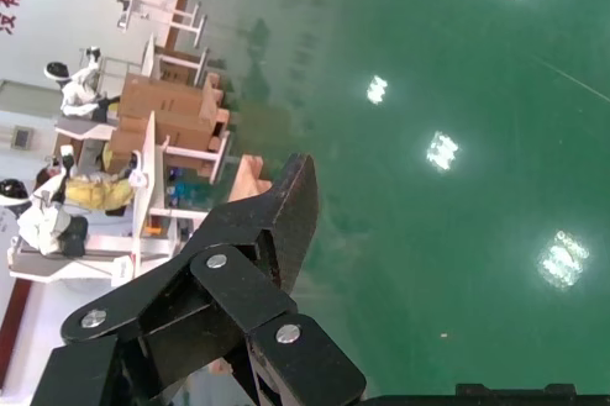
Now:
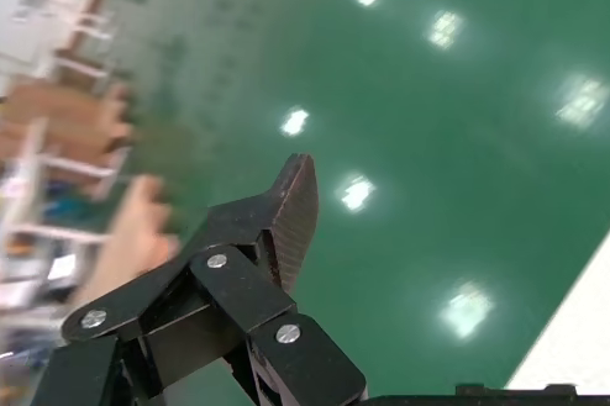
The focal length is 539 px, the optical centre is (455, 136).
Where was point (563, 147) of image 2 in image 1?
out of view
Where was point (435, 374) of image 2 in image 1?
[541, 328]
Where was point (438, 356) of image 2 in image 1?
[543, 310]
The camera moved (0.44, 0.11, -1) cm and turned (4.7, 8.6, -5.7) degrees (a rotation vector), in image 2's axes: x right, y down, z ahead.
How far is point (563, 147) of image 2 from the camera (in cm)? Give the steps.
Match in image 1: out of view, so can't triangulate
Estimated depth ~ 44.5 cm
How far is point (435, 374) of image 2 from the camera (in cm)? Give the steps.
Match in image 1: (541, 328)
Lens distortion: small
Without the rotation = (541, 328) rotated by (-4.7, -8.6, 5.7) degrees = (439, 381)
Shift in y = 381 - 374 = 7 px, too small to triangulate
Estimated depth ~ 47.2 cm
